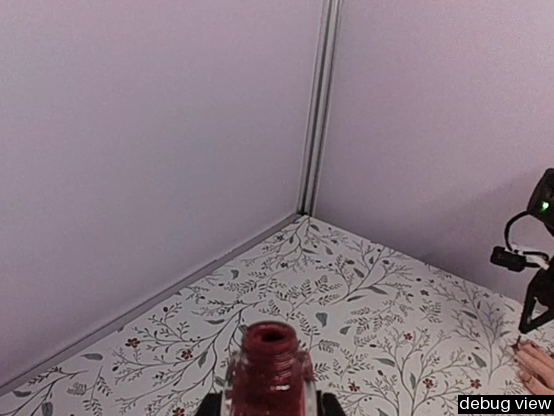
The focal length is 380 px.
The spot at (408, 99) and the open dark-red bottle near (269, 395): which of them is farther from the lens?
spot at (408, 99)
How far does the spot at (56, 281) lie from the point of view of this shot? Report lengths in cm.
40.7
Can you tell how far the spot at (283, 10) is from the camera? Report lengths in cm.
59.5
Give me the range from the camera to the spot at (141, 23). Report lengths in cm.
39.0
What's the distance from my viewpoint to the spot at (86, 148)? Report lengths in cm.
39.1
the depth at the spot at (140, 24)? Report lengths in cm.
38.9
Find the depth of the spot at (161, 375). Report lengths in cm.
40.8
